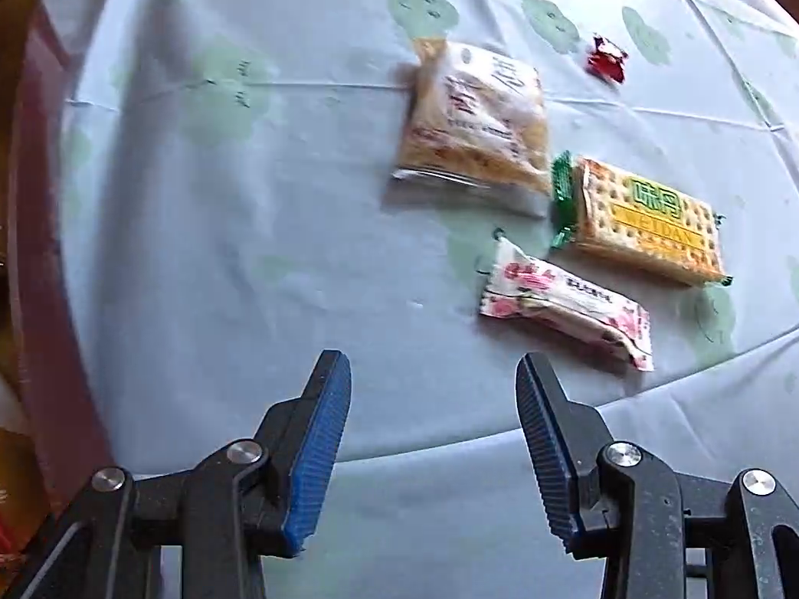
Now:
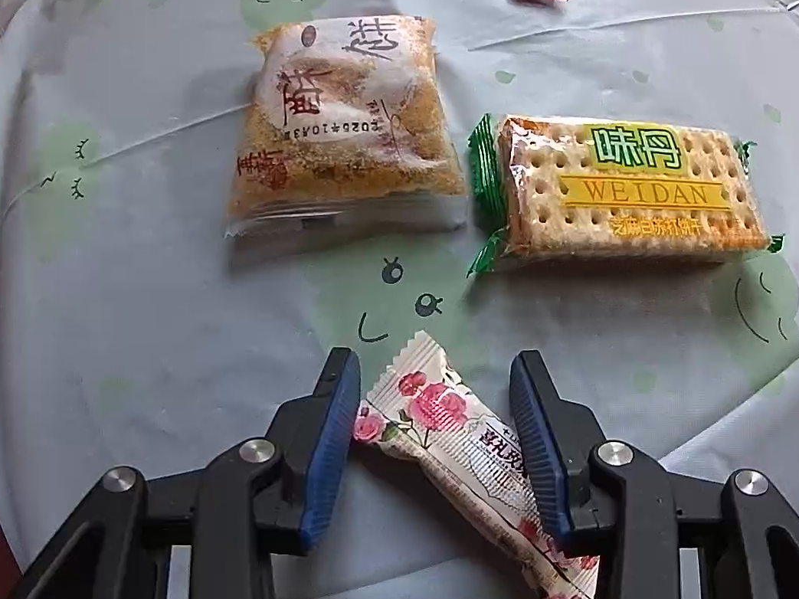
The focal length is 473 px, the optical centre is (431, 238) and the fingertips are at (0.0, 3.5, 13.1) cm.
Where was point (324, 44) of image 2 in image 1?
[477, 66]
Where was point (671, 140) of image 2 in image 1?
[676, 200]
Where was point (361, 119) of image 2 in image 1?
[499, 129]
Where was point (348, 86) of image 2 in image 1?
[493, 102]
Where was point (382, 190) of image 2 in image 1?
[504, 178]
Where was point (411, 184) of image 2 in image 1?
[523, 181]
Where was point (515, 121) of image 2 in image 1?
[589, 161]
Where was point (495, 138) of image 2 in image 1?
[572, 167]
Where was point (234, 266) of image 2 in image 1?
[387, 199]
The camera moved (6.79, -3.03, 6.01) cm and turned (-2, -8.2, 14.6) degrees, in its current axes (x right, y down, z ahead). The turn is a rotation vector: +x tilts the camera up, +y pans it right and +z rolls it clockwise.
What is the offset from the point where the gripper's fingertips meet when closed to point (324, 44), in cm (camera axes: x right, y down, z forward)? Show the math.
Same point in image 1: (477, 66)
Lens distortion: significant, but it mostly cancels in the depth
With the camera's turn undone = (477, 66) rotated by (2, 8.2, -14.6) degrees = (498, 29)
Parallax in x = 498 - 324 = 174 px
Pixels from centre = 498 - 431 = 67 px
Depth = (focal length × move right - pixels from centre × move ahead) / parallax = (473 × 6.79 - 67 × 6.01) / 174 = (3211.67 - 402.67) / 174 = 2809 / 174 = 16.1 cm
Right of the camera ≈ -3.9 cm
Down from the camera ≈ -7.2 cm
Offset = (right, down, depth) - fingertips = (-3.9, -7.2, 16.1) - (0.0, 3.5, 13.1) = (-3.9, -10.7, 3.0) cm
Would the fingertips close on that exact spot? no
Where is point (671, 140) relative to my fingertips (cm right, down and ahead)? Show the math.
Same point in image 1: (676, 200)
Lens distortion: too large to triangulate
Depth by eye ≈ 14.3 cm
Right of the camera ≈ 8.2 cm
Down from the camera ≈ -3.3 cm
Offset = (right, down, depth) - fingertips = (8.2, -3.3, 14.3) - (0.0, 3.5, 13.1) = (8.2, -6.8, 1.2) cm
Would the fingertips close on that exact spot? no
